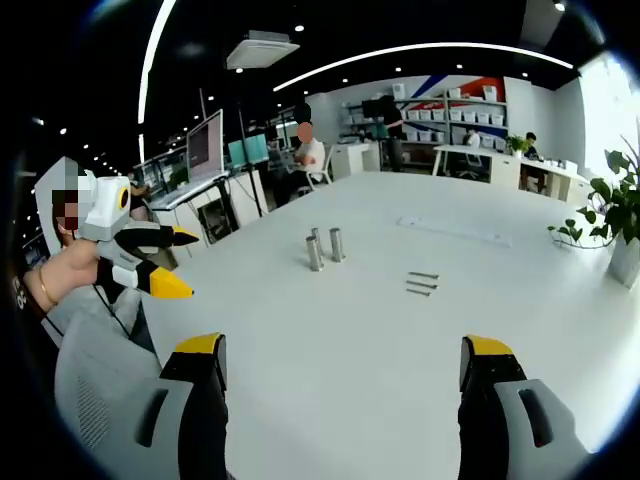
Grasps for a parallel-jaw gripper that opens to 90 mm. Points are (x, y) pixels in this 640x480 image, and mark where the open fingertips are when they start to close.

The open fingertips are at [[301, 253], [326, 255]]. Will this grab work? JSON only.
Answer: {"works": true}

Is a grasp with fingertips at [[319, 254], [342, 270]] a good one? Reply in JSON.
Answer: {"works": false, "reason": "finger_hits_object"}

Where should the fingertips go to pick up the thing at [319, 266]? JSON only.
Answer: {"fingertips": [[303, 255], [326, 251]]}

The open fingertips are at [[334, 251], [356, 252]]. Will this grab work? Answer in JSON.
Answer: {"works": false, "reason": "misses"}

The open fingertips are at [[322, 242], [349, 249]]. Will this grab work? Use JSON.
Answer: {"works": true}

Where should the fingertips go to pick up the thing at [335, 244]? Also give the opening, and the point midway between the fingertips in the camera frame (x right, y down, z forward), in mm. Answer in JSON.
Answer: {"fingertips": [[326, 246], [346, 243]], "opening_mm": 39, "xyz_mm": [8, 0, 401]}

